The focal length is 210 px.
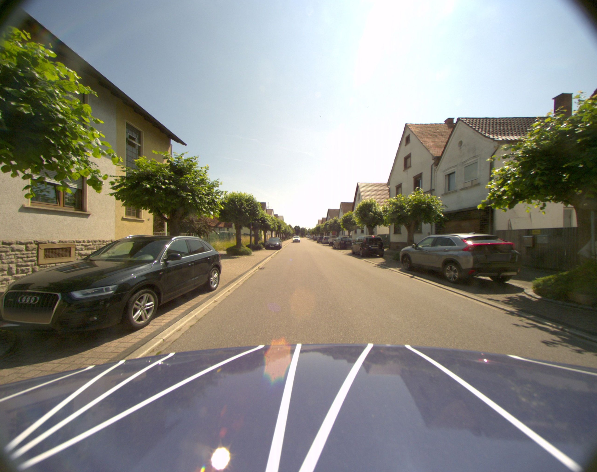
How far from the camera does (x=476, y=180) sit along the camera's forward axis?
40.1 ft

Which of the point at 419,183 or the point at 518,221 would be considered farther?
the point at 419,183

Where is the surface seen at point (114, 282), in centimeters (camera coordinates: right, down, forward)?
(-290, 74, 333)

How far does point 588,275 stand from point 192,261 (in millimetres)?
8901

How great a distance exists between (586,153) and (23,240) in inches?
553

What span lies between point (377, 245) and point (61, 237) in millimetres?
16057

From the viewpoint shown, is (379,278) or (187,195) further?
(379,278)

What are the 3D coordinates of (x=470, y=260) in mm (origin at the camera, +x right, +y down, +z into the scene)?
(5150, 730, 6297)

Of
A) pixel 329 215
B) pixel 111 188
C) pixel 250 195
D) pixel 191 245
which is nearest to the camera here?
pixel 191 245

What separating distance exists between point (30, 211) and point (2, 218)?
77cm

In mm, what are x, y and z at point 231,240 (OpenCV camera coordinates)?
(-9283, 611, 29286)

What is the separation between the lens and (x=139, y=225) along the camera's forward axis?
10.5m

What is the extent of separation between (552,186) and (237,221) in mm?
15014

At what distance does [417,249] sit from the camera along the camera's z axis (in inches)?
349

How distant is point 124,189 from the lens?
6740mm

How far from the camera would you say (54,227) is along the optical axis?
686cm

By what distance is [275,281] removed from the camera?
796 centimetres

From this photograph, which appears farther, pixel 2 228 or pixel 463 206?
pixel 463 206

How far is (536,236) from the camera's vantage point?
912 cm

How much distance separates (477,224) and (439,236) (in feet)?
10.1

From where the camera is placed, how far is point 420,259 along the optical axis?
28.2 feet

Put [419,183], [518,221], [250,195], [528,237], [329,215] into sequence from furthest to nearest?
[329,215], [419,183], [250,195], [518,221], [528,237]

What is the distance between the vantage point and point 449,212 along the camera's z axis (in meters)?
14.4
